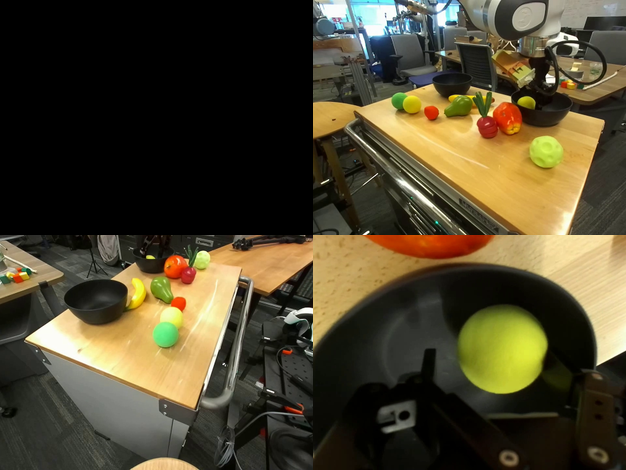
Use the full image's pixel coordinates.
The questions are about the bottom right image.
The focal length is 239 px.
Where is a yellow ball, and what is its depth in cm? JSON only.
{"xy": [503, 349], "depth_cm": 14.3}
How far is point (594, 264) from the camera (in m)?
0.186
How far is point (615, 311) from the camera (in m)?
0.216
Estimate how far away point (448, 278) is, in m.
0.159
